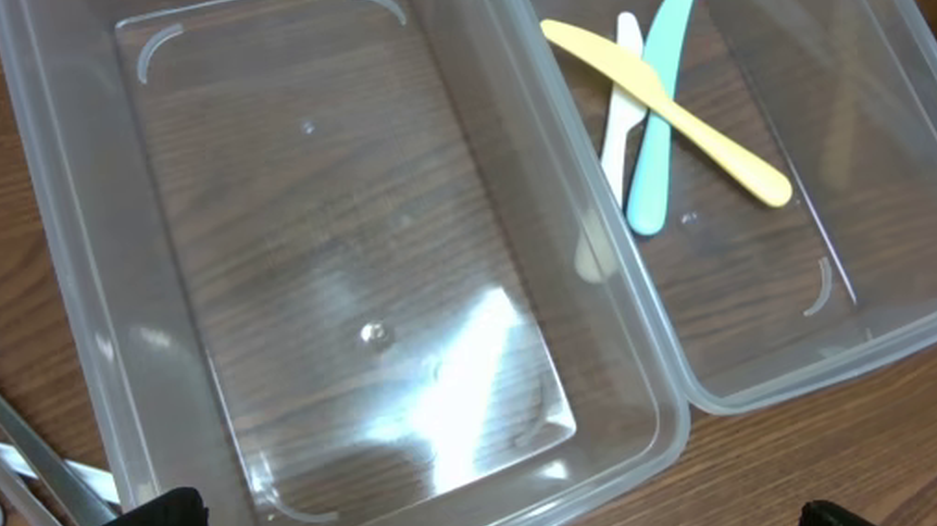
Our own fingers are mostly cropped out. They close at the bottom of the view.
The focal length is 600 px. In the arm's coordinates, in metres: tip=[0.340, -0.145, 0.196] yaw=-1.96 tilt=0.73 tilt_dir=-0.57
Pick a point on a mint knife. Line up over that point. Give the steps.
Mint knife: pixel (649, 184)
Spot straight below the gripper: (433, 481)
Offset right in the image ≈ 0.112 m
Offset up in the image ≈ 0.162 m
Image right, in the arm's axes = (cos(yaw), sin(yaw)) = (cos(-1.96), sin(-1.96)) = (-0.379, -0.925)
Image up, in the arm's axes = (-sin(yaw), cos(yaw)) = (0.925, -0.379)
Move = offset right * image right + offset up * image up = 0.112 * (-0.379, -0.925) + 0.162 * (0.925, -0.379) = (0.107, -0.165) m
New position = tip + move = (0.340, -0.145) + (0.107, -0.165) = (0.447, -0.310) m
Distance to move = sqrt(0.107^2 + (-0.165)^2) = 0.197 m
Lined up already (within 0.02 m)? 0.197 >= 0.02, so no
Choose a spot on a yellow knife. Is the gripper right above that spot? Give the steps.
Yellow knife: pixel (669, 110)
Spot straight below the gripper: (433, 481)
Offset right in the image ≈ 0.124 m
Offset up in the image ≈ 0.206 m
Image right, in the arm's axes = (cos(yaw), sin(yaw)) = (cos(-1.96), sin(-1.96)) = (-0.379, -0.925)
Image up, in the arm's axes = (-sin(yaw), cos(yaw)) = (0.925, -0.379)
Move = offset right * image right + offset up * image up = 0.124 * (-0.379, -0.925) + 0.206 * (0.925, -0.379) = (0.144, -0.193) m
New position = tip + move = (0.340, -0.145) + (0.144, -0.193) = (0.484, -0.338) m
Distance to move = sqrt(0.144^2 + (-0.193)^2) = 0.241 m
Lined up (within 0.02 m)? 0.241 >= 0.02, so no
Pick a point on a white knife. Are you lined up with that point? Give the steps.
White knife: pixel (615, 130)
Spot straight below the gripper: (433, 481)
Offset right in the image ≈ 0.095 m
Offset up in the image ≈ 0.196 m
Image right, in the arm's axes = (cos(yaw), sin(yaw)) = (cos(-1.96), sin(-1.96)) = (-0.379, -0.925)
Image up, in the arm's axes = (-sin(yaw), cos(yaw)) = (0.925, -0.379)
Move = offset right * image right + offset up * image up = 0.095 * (-0.379, -0.925) + 0.196 * (0.925, -0.379) = (0.145, -0.162) m
New position = tip + move = (0.340, -0.145) + (0.145, -0.162) = (0.485, -0.307) m
Distance to move = sqrt(0.145^2 + (-0.162)^2) = 0.217 m
Lined up (within 0.02 m)? 0.217 >= 0.02, so no
